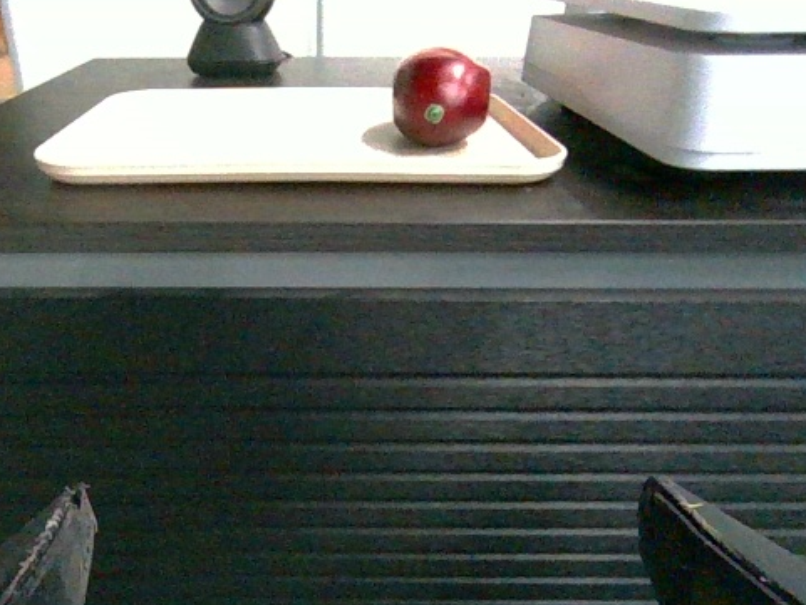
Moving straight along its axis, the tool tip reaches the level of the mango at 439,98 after 350mm.
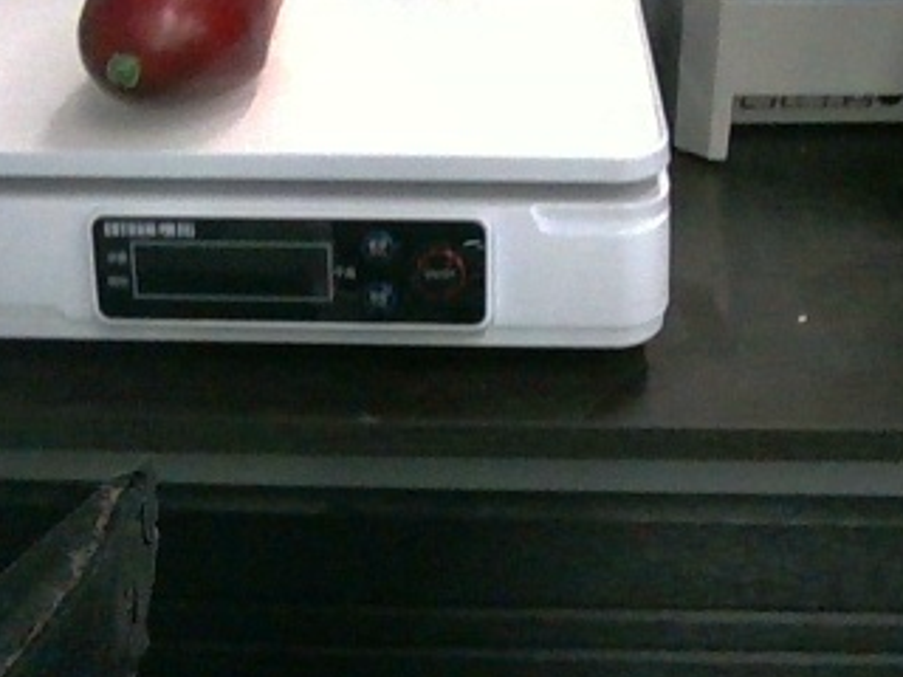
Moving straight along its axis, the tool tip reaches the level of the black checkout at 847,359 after 269mm.
